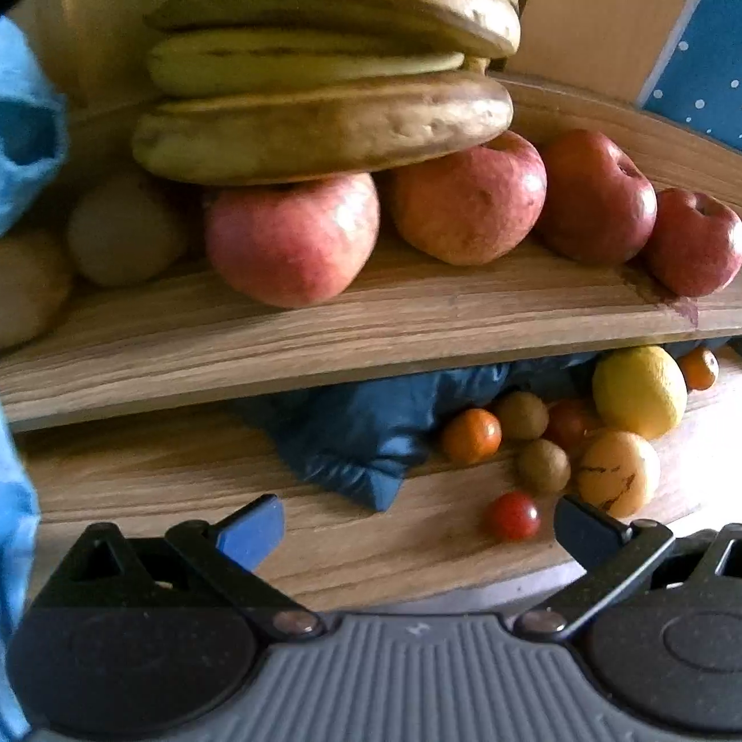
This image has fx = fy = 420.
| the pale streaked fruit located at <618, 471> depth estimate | 0.19 metres |
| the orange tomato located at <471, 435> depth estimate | 0.20 metres |
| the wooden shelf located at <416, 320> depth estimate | 0.17 metres |
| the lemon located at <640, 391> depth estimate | 0.20 metres |
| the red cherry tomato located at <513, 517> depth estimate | 0.19 metres |
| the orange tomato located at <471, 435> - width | 0.03 metres |
